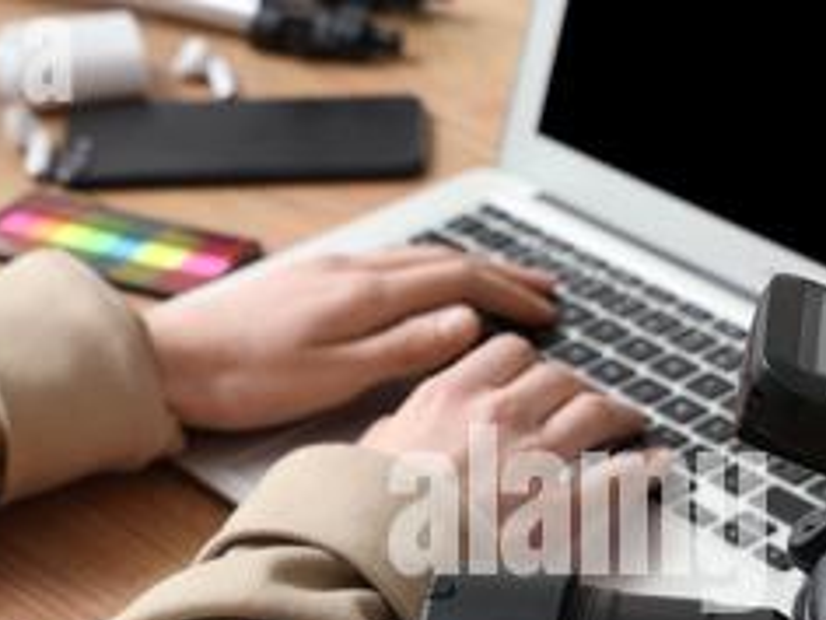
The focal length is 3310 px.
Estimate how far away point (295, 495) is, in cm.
111.1
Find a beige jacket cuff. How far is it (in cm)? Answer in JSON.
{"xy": [61, 373], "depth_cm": 119.0}
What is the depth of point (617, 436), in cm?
121.9
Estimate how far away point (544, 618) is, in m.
0.997
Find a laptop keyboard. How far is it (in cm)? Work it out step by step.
Position in the image: (659, 380)
Endpoints: (495, 208), (792, 523)
Span in pixels = √((792 - 495)² + (523 - 208)²) = 433 px
Real span ≈ 16.5 cm
Depth = focal length × real span / span in pixels = 3310 × 16.5 / 433 = 126.1 cm
